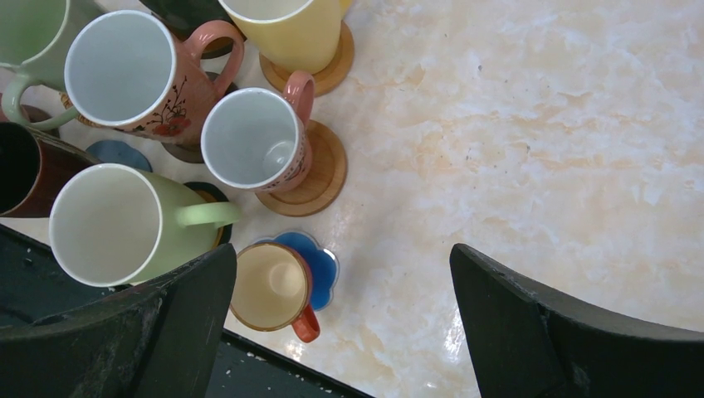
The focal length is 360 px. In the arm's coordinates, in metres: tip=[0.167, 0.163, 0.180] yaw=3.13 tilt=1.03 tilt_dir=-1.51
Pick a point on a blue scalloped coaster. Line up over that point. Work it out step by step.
Blue scalloped coaster: at (321, 260)
Where the gripper would land: (369, 254)
Error right in the picture ~ -0.042 m
Error up in the picture ~ -0.005 m
Picture right, in the arm's axes = (cos(yaw), sin(yaw)) = (cos(3.13), sin(3.13)) = (-1.000, 0.012)
Picture up, in the arm's axes = (-sin(yaw), cos(yaw)) = (-0.012, -1.000)
Move = error right * picture right + error up * picture up = -0.042 * (-1.000, 0.012) + (-0.005) * (-0.012, -1.000) = (0.042, 0.004) m
Goal = tip + move = (0.167, 0.163) + (0.042, 0.004) = (0.209, 0.167) m
Length of the move = sqrt(0.042**2 + 0.004**2) = 0.042 m
Lined up to begin with (within 0.02 m)? 0.042 >= 0.02, so no
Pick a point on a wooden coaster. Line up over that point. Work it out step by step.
Wooden coaster: at (299, 202)
Where the gripper would land: (369, 254)
Error right in the picture ~ -0.062 m
Error up in the picture ~ 0.045 m
Picture right, in the arm's axes = (cos(yaw), sin(yaw)) = (cos(3.13), sin(3.13)) = (-1.000, 0.012)
Picture up, in the arm's axes = (-sin(yaw), cos(yaw)) = (-0.012, -1.000)
Move = error right * picture right + error up * picture up = -0.062 * (-1.000, 0.012) + 0.045 * (-0.012, -1.000) = (0.061, -0.046) m
Goal = tip + move = (0.167, 0.163) + (0.061, -0.046) = (0.228, 0.117) m
Length of the move = sqrt(0.061**2 + (-0.046)**2) = 0.076 m
Lined up to begin with (within 0.02 m)? 0.076 >= 0.02, so no
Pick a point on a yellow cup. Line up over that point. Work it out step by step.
Yellow cup: at (291, 26)
Where the gripper would land: (369, 254)
Error right in the picture ~ -0.045 m
Error up in the picture ~ 0.148 m
Picture right, in the arm's axes = (cos(yaw), sin(yaw)) = (cos(3.13), sin(3.13)) = (-1.000, 0.012)
Picture up, in the arm's axes = (-sin(yaw), cos(yaw)) = (-0.012, -1.000)
Move = error right * picture right + error up * picture up = -0.045 * (-1.000, 0.012) + 0.148 * (-0.012, -1.000) = (0.043, -0.149) m
Goal = tip + move = (0.167, 0.163) + (0.043, -0.149) = (0.210, 0.014) m
Length of the move = sqrt(0.043**2 + (-0.149)**2) = 0.155 m
Lined up to begin with (within 0.02 m)? 0.155 >= 0.02, so no
